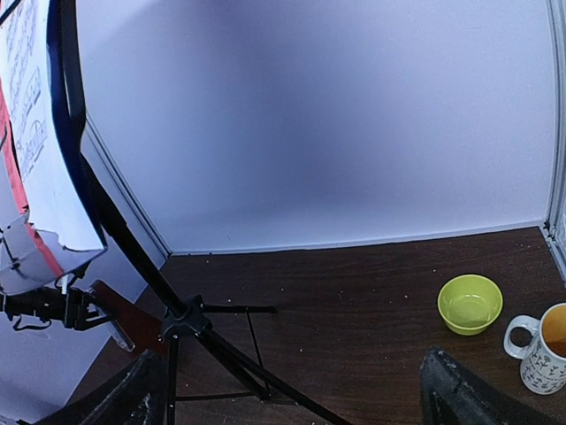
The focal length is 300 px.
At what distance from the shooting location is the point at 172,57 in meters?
0.595

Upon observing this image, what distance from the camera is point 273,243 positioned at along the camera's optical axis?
83.4 centimetres

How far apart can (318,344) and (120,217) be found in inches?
16.50

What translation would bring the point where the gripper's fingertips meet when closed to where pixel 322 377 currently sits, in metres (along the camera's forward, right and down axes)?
(0.367, 0.058, 0.232)

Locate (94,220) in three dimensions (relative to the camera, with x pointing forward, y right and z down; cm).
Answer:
(7.1, -5.3, 0.3)

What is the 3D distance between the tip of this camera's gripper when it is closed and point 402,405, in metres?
0.403

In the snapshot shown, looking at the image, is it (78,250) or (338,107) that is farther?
(338,107)

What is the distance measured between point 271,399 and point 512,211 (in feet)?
2.088

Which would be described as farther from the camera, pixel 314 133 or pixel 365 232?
pixel 365 232

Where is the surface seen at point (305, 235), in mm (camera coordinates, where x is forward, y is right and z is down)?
(781, 47, 66)

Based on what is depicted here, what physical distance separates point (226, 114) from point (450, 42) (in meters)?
0.489

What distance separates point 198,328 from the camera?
0.302 meters

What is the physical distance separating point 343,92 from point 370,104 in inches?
2.25

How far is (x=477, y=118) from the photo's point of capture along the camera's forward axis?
47.8 cm

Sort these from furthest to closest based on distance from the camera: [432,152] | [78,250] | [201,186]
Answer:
[201,186] → [432,152] → [78,250]

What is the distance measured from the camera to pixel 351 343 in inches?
19.63

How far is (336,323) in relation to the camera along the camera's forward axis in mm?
548

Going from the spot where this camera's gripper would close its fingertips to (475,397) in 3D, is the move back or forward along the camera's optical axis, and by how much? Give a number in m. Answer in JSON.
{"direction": "back", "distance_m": 0.036}

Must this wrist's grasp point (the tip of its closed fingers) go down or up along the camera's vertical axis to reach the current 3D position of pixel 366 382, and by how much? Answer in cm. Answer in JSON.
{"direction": "down", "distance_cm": 22.5}

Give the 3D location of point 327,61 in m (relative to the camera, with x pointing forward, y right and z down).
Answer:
(0.514, 0.075, -0.280)

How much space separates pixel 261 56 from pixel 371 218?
43.5cm

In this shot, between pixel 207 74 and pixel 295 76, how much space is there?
0.668 ft

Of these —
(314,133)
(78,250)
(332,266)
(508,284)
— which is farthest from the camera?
(332,266)

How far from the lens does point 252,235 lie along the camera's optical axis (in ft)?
2.770

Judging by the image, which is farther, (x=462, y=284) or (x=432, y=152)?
(x=432, y=152)

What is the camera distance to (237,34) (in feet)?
1.733

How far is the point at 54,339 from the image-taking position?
0.598m
